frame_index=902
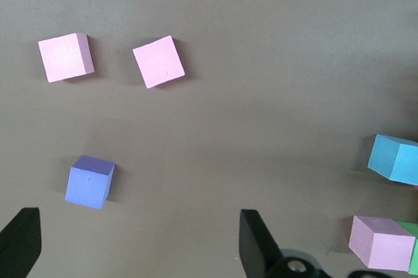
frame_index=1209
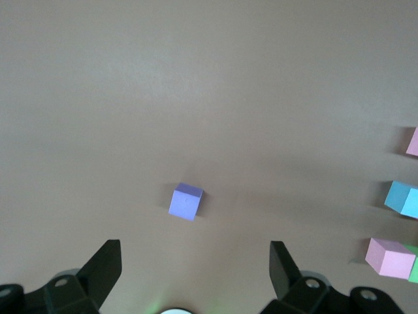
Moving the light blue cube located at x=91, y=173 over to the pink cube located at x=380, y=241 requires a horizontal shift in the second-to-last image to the right.
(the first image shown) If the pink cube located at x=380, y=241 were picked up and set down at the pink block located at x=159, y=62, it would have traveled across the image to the left.
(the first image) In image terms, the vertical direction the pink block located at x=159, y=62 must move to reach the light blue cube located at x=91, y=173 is down.
